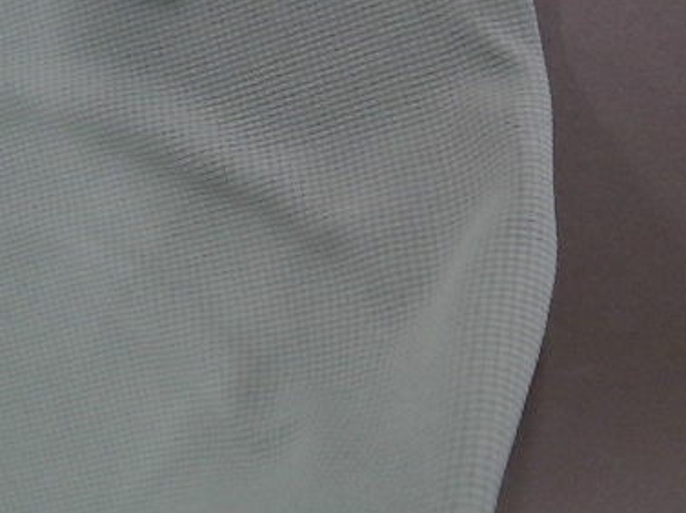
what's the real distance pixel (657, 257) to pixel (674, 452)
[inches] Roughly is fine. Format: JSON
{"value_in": 2}
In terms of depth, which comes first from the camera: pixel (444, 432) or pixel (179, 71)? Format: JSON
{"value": "pixel (444, 432)"}
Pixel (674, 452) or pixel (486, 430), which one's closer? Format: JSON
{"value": "pixel (486, 430)"}
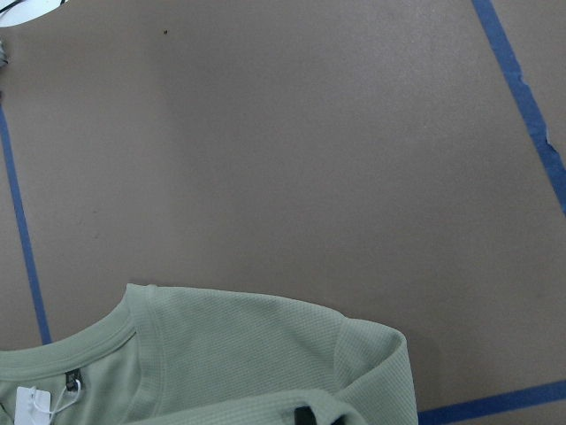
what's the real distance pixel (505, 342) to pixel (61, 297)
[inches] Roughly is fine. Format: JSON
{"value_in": 13}
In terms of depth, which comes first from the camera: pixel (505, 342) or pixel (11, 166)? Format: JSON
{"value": "pixel (505, 342)"}
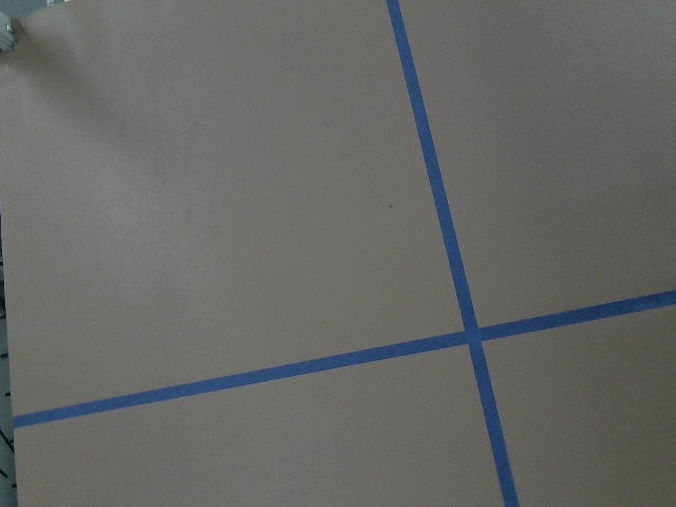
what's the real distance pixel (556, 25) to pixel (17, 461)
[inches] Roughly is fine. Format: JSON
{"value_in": 23}
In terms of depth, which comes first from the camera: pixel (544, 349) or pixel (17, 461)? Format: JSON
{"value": "pixel (544, 349)"}
